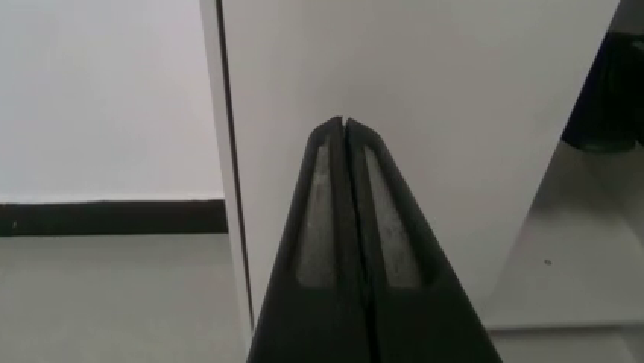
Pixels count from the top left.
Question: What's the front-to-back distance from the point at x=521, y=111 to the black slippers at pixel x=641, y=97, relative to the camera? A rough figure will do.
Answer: approx. 12 centimeters

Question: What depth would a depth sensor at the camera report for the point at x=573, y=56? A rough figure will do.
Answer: approx. 30 centimeters

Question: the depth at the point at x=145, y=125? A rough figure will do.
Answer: approx. 60 centimeters

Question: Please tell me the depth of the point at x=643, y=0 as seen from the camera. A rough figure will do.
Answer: approx. 55 centimeters

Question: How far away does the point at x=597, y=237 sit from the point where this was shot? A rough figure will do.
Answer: approx. 59 centimeters

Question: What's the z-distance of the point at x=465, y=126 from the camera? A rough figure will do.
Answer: approx. 33 centimeters

